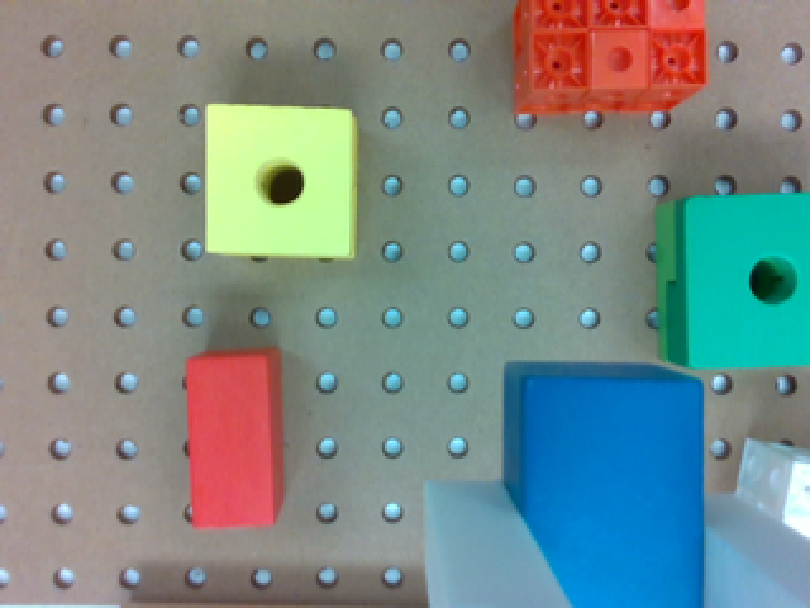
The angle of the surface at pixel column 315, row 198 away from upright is 89°.
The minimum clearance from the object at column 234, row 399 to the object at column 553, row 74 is 12.3 centimeters.
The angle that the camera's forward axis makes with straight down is 2°.
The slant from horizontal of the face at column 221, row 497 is 3°.
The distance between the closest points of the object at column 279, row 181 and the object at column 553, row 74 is 5.8 centimeters.
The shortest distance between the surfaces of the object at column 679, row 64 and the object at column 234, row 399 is 15.7 centimeters.
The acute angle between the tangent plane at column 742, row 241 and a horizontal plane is 1°.
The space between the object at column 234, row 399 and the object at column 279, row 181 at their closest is 3.3 centimeters.
